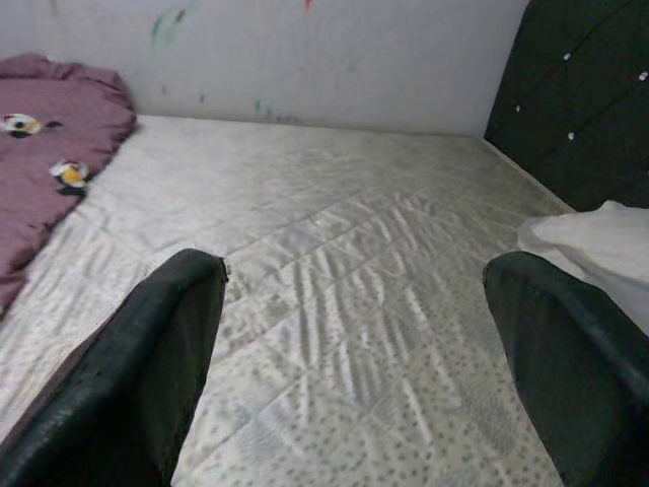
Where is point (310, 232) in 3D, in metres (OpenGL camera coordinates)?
(-0.028, 0.014, -0.870)

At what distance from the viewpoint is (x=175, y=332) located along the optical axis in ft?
0.234

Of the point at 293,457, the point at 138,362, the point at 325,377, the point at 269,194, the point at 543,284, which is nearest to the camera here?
the point at 138,362

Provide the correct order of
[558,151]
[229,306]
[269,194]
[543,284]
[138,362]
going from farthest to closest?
1. [558,151]
2. [269,194]
3. [229,306]
4. [543,284]
5. [138,362]

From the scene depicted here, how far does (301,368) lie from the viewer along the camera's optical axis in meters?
0.578

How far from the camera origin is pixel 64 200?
85.0cm

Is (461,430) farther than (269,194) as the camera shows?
No

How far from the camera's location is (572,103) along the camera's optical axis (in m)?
1.114

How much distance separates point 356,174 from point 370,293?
0.502m

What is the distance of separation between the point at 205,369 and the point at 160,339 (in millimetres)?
29

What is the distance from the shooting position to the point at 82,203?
873 mm

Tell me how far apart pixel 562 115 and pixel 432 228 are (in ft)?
1.848

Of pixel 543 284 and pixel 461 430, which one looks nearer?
pixel 543 284

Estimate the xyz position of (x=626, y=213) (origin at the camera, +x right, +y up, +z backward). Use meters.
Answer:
(0.571, 0.050, -0.777)

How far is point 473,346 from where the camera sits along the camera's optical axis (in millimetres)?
652

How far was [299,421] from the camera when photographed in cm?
51.1

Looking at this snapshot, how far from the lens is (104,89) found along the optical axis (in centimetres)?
121.4

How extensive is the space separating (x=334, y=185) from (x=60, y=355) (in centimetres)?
70.7

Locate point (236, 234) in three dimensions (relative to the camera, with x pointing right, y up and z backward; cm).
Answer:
(-17.7, 1.0, -83.7)

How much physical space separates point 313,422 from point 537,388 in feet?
1.559

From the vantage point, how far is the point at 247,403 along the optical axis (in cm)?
52.3

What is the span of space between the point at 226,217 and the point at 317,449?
53.6 centimetres
